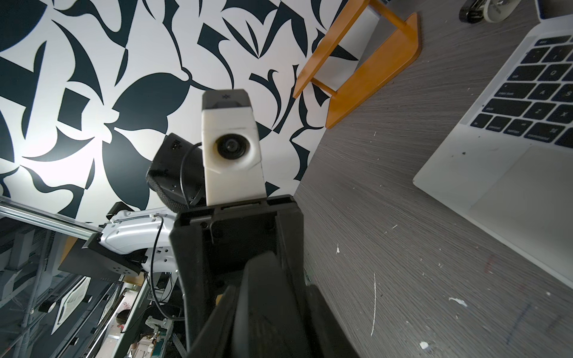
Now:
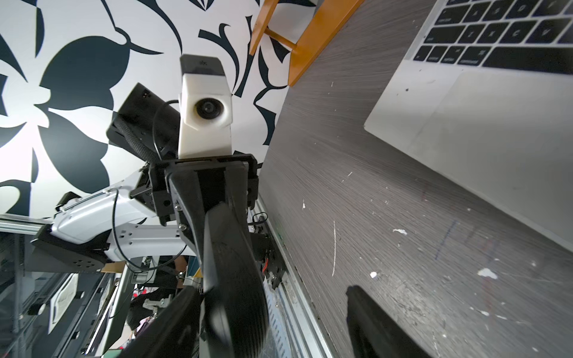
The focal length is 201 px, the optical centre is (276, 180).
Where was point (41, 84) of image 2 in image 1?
[114, 107]
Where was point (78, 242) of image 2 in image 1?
[120, 253]
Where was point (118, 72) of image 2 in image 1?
[176, 103]
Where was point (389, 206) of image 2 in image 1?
[443, 270]
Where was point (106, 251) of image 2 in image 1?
[142, 264]
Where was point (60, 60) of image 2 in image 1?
[132, 90]
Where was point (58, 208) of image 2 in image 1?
[108, 218]
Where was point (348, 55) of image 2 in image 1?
[393, 110]
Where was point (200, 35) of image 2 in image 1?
[250, 78]
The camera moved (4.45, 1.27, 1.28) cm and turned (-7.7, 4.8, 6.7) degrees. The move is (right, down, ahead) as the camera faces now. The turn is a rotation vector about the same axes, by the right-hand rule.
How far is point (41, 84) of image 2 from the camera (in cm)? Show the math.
In image 1: (114, 107)
Lens distortion: small, but non-square pixels can throw off triangulation
Estimated depth ≈ 50.0 cm
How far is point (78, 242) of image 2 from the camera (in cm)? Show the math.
In image 1: (120, 253)
Lens distortion: small
Corrected for the turn = (120, 253) rotated by (7.7, -4.8, -6.7) degrees = (108, 246)
Disparity in x = 108 - 78 = 30 px
Pixels from centre = 108 - 276 = -168 px
Depth = (focal length * move right - pixels from centre * move ahead) / disparity = (201 * 4.45 - (-168) * 1.28) / 30 = (894.45 - (-215.04)) / 30 = 1109.49 / 30 = 37.0 cm
